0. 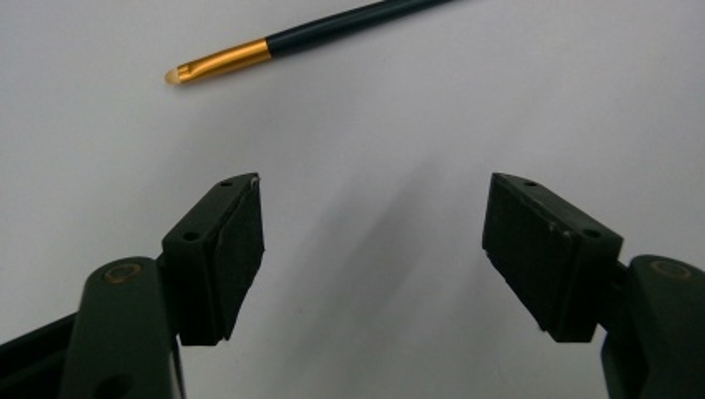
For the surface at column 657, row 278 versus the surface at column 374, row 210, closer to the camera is the surface at column 657, row 278.
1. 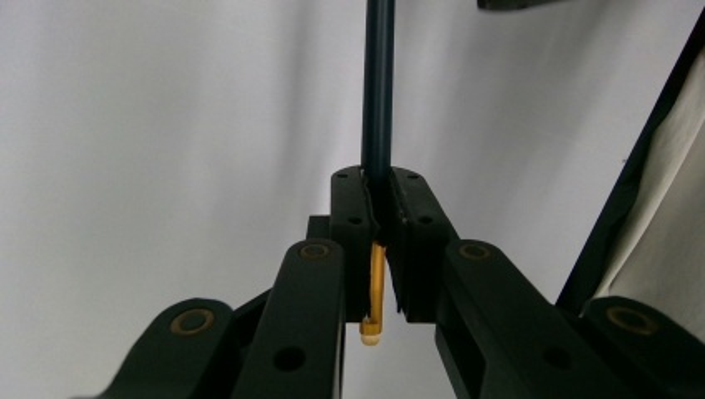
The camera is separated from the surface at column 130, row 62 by 12cm.
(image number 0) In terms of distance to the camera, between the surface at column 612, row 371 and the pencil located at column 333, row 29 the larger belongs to the pencil located at column 333, row 29.
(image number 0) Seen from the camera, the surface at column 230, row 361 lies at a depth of 14cm.
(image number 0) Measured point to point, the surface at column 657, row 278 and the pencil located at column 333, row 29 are 12cm apart.
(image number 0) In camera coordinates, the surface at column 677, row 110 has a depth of 13cm.
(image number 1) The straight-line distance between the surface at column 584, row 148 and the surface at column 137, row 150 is 19cm.
